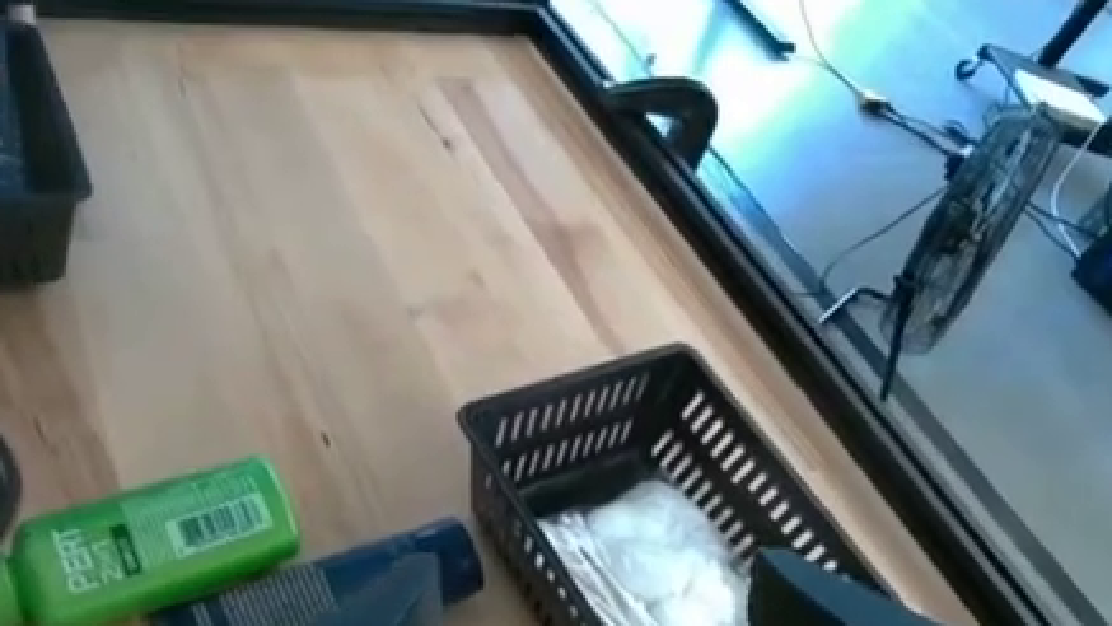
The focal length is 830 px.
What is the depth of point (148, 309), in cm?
33.4
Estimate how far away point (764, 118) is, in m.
2.468
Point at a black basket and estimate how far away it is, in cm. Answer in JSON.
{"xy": [634, 421], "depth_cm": 34.5}
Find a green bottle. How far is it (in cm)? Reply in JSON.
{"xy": [120, 556], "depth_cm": 24.6}
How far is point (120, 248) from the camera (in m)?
0.349
